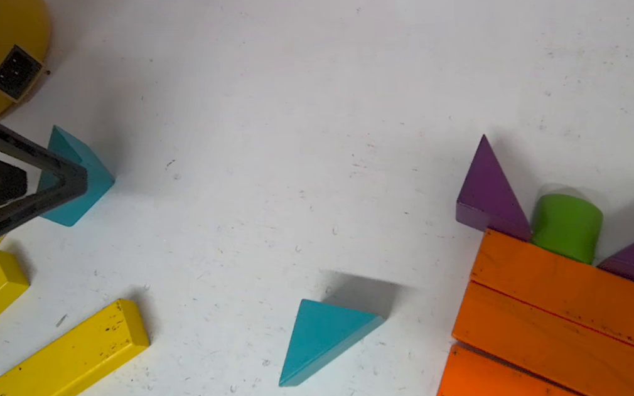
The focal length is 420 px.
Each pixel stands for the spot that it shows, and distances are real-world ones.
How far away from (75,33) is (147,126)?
0.394 feet

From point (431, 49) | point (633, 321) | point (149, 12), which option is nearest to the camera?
point (633, 321)

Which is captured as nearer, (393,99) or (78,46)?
(393,99)

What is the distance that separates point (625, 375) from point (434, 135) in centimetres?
16.2

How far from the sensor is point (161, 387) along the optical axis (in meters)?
0.258

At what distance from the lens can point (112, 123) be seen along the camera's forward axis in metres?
0.341

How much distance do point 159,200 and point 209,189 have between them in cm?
3.5

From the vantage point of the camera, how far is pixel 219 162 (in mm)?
302

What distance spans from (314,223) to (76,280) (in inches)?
6.20

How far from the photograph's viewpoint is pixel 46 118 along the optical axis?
0.361 meters

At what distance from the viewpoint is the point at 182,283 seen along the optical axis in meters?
0.278

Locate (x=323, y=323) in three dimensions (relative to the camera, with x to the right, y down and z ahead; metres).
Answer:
(0.005, 0.059, 0.213)

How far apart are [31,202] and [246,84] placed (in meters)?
0.144

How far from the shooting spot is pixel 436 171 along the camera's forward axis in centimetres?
25.5

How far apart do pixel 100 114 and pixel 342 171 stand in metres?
0.193

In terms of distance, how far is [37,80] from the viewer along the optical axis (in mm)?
372

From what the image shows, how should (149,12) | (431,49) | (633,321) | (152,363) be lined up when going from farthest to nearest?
(149,12) → (431,49) → (152,363) → (633,321)

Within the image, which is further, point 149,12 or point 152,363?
point 149,12

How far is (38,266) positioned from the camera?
12.33 inches

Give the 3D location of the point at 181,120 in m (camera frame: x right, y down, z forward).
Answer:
(-0.092, -0.051, 0.325)

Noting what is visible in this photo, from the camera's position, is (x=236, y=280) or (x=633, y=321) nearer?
(x=633, y=321)

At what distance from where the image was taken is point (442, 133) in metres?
0.263

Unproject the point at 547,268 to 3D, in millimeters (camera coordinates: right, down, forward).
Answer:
(121, 35, 203)
